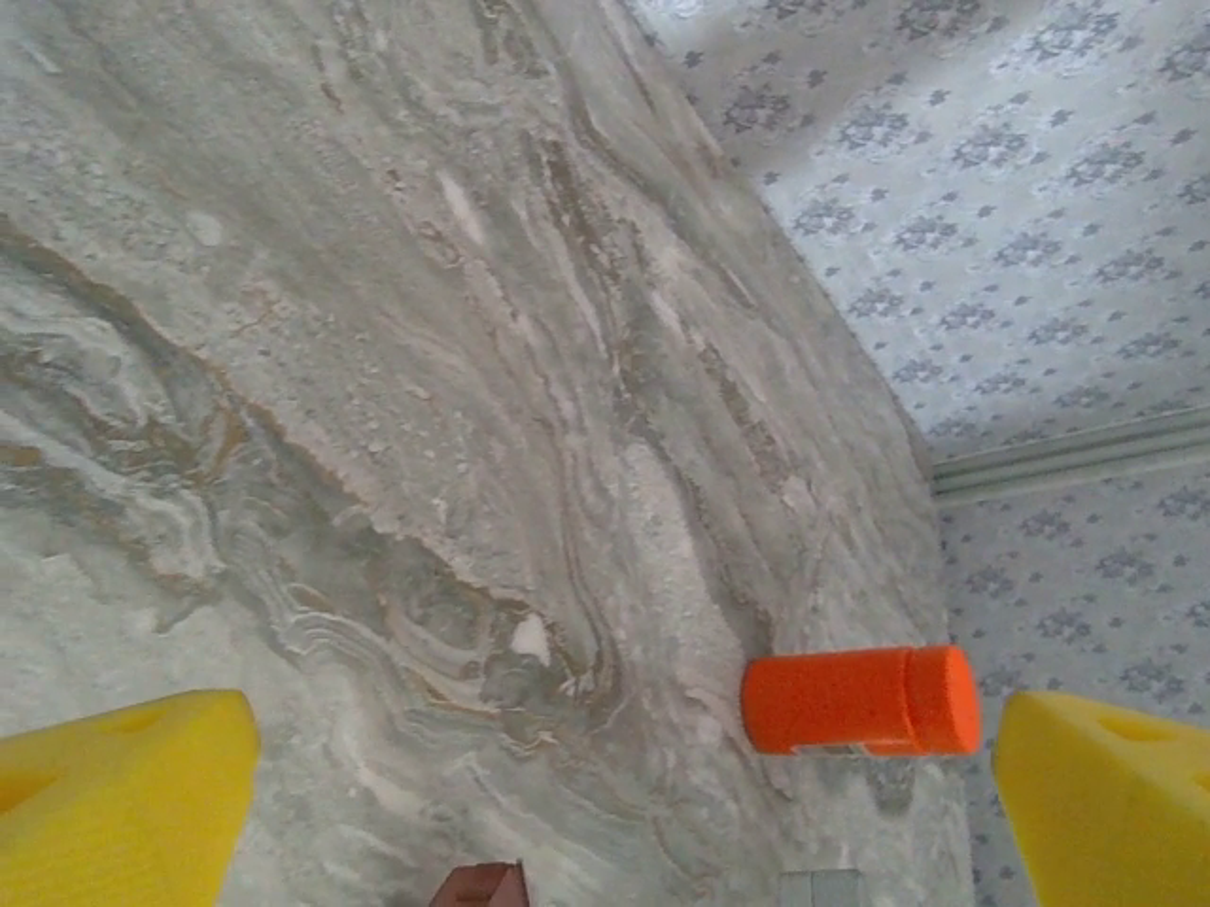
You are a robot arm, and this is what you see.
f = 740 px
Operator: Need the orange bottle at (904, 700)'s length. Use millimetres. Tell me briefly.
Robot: The maximum extent of the orange bottle at (904, 700) is roughly 116 millimetres.
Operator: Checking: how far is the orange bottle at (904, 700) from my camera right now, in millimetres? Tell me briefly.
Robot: From where the picture was taken, the orange bottle at (904, 700) is about 350 millimetres away.
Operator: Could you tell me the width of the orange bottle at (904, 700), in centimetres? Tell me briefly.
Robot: The orange bottle at (904, 700) is roughly 4.6 centimetres across.
